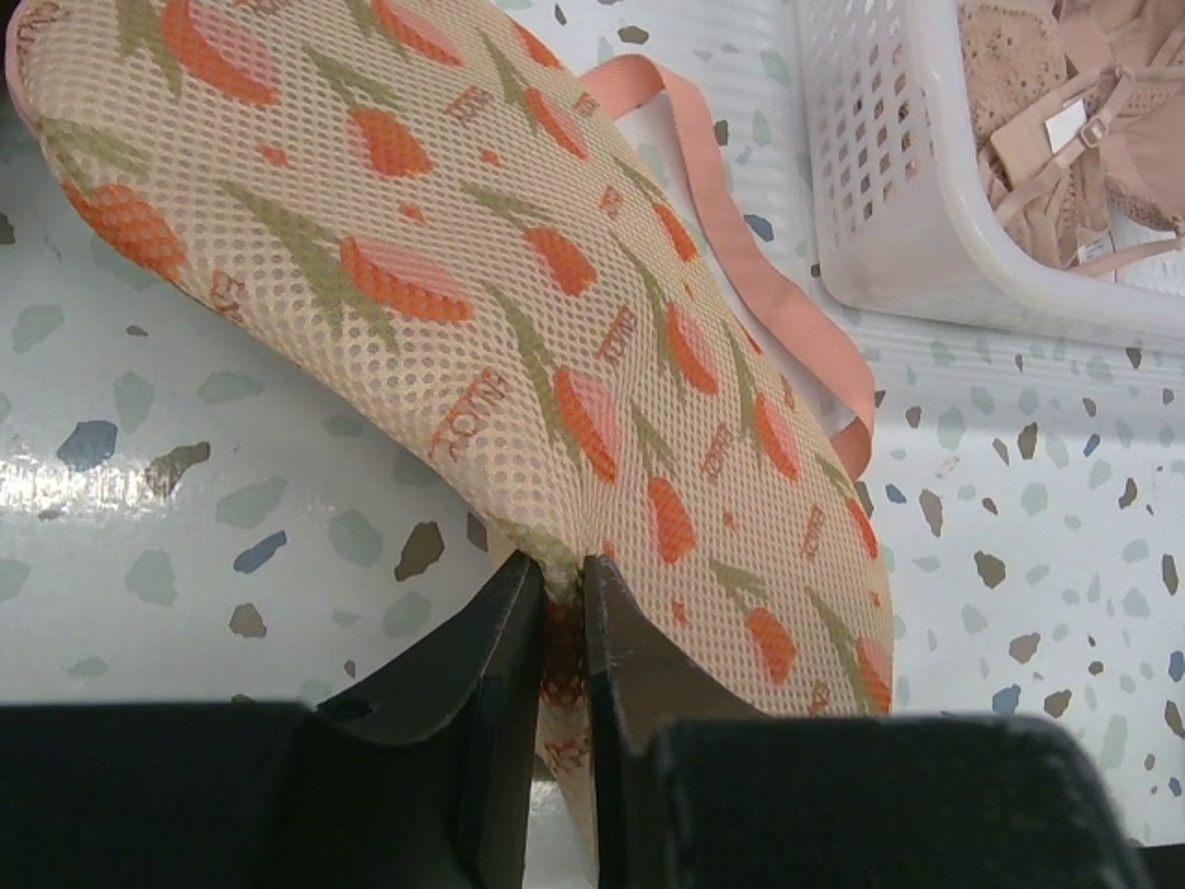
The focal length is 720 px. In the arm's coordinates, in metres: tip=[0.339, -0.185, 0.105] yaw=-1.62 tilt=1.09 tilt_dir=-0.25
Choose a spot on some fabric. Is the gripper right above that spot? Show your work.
Fabric: pixel (384, 184)
Spot straight below the gripper: (564, 569)
Error right in the picture ≈ -0.040 m
Error up in the picture ≈ 0.086 m
Picture right, in the arm's axes = (cos(yaw), sin(yaw)) = (cos(-1.62), sin(-1.62)) = (-0.049, -0.999)
Picture up, in the arm's axes = (-sin(yaw), cos(yaw)) = (0.999, -0.049)
Move = error right × picture right + error up × picture up = -0.040 × (-0.049, -0.999) + 0.086 × (0.999, -0.049) = (0.088, 0.036) m
Goal = tip + move = (0.339, -0.185) + (0.088, 0.036) = (0.427, -0.149) m
Length of the move = √(0.088² + 0.036²) = 0.095 m
Lined up (within 0.02 m)? 0.095 ≥ 0.02, so no
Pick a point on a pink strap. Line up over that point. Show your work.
Pink strap: pixel (626, 82)
Spot straight below the gripper: (564, 569)
Error right in the picture ≈ 0.051 m
Error up in the picture ≈ 0.193 m
Picture right, in the arm's axes = (cos(yaw), sin(yaw)) = (cos(-1.62), sin(-1.62)) = (-0.049, -0.999)
Picture up, in the arm's axes = (-sin(yaw), cos(yaw)) = (0.999, -0.049)
Move = error right × picture right + error up × picture up = 0.051 × (-0.049, -0.999) + 0.193 × (0.999, -0.049) = (0.190, -0.060) m
Goal = tip + move = (0.339, -0.185) + (0.190, -0.060) = (0.529, -0.245) m
Length of the move = √(0.190² + (-0.060)²) = 0.199 m
Lined up already (within 0.02 m)? 0.199 ≥ 0.02, so no
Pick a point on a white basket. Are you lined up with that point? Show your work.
White basket: pixel (915, 245)
Spot straight below the gripper: (564, 569)
Error right in the picture ≈ 0.124 m
Error up in the picture ≈ 0.106 m
Picture right, in the arm's axes = (cos(yaw), sin(yaw)) = (cos(-1.62), sin(-1.62)) = (-0.049, -0.999)
Picture up, in the arm's axes = (-sin(yaw), cos(yaw)) = (0.999, -0.049)
Move = error right × picture right + error up × picture up = 0.124 × (-0.049, -0.999) + 0.106 × (0.999, -0.049) = (0.100, -0.129) m
Goal = tip + move = (0.339, -0.185) + (0.100, -0.129) = (0.439, -0.314) m
Length of the move = √(0.100² + (-0.129)²) = 0.163 m
Lined up (within 0.02 m)? 0.163 ≥ 0.02, so no
